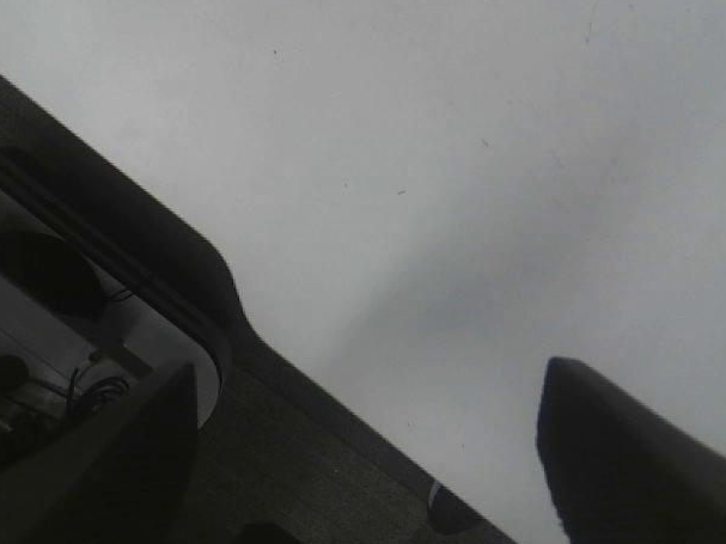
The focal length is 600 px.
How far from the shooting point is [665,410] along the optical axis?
35.2cm

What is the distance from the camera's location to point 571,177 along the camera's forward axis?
1.092ft

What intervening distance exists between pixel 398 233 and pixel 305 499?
0.905 meters

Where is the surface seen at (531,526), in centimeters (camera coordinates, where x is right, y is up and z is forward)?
(9.7, -14.7, 35.3)

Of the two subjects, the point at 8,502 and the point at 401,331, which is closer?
the point at 8,502

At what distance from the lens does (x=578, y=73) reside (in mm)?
327

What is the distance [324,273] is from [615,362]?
17.5cm

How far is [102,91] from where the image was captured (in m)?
0.308

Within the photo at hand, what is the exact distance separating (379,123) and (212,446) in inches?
35.78

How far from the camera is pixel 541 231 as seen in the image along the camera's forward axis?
33.5 centimetres

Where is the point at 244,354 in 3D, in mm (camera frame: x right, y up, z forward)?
(-209, -145, 1064)

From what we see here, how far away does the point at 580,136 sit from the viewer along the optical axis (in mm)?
331

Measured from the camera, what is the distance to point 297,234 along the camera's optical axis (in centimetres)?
32.4

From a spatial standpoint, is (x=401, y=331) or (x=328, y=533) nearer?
(x=401, y=331)

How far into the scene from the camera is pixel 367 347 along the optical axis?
334 millimetres

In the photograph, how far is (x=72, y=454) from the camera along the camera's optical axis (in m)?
0.084

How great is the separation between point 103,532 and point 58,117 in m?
0.281

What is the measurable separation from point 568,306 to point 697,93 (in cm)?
14.0

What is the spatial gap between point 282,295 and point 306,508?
0.895m

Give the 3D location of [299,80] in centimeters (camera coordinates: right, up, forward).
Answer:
(-3.4, 10.2, 31.5)

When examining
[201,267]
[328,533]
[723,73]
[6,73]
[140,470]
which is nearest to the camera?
[140,470]

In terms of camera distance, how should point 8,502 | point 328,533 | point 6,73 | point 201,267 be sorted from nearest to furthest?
point 8,502
point 6,73
point 201,267
point 328,533
